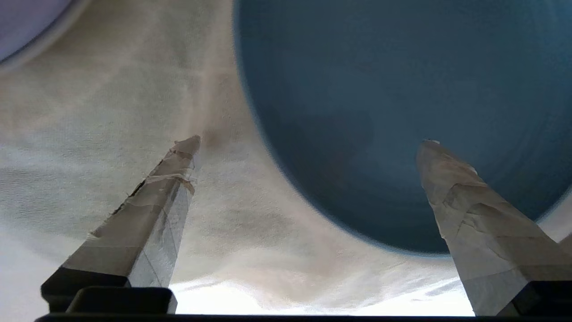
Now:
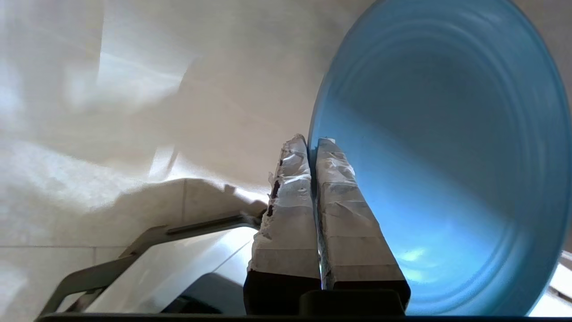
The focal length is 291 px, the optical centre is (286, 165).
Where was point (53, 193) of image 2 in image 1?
out of view
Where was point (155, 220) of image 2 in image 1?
out of view
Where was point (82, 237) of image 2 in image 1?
out of view
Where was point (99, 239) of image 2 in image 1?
out of view
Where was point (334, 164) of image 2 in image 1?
moved
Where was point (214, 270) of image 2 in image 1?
out of view
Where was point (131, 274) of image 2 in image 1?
out of view
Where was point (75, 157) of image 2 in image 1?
out of view
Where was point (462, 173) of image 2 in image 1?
out of view
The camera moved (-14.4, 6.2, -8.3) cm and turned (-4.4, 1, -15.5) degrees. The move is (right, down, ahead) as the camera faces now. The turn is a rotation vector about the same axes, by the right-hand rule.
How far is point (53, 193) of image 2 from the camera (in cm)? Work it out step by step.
Match in image 1: out of view, so can't triangulate
Depth by eye ~ 60.1 cm
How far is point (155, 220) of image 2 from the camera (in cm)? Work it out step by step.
Match in image 1: out of view, so can't triangulate
Depth by eye ~ 65.6 cm
